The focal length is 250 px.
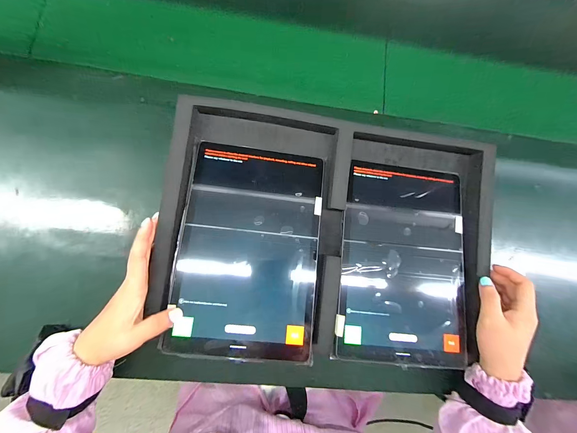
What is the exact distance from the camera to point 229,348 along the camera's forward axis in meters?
0.29

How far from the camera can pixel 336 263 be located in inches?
12.66

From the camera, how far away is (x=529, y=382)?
28.2cm

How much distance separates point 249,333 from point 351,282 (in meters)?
0.14

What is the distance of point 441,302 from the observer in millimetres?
324

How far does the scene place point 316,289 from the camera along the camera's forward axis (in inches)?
12.23

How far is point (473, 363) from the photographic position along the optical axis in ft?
1.02

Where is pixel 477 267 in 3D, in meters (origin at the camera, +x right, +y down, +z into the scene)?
(0.249, 0.068, 0.335)

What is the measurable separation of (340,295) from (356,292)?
0.02 m

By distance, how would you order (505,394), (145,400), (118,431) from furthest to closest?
(145,400) → (118,431) → (505,394)

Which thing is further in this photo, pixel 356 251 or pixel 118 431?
pixel 118 431

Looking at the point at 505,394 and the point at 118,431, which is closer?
the point at 505,394

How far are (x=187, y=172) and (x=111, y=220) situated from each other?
0.12 metres

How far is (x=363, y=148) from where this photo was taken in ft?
1.17

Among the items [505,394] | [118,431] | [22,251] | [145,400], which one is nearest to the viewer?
[505,394]

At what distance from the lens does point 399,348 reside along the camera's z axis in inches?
12.06

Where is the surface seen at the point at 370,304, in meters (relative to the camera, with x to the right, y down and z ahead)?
(0.102, 0.110, 0.315)

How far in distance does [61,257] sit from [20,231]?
0.188 ft

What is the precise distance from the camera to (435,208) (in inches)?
13.87

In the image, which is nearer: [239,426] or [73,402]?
[73,402]

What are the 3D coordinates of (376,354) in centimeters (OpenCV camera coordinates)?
(10.7, 16.8, 30.9)

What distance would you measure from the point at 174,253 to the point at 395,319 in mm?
280

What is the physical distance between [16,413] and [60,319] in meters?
0.09
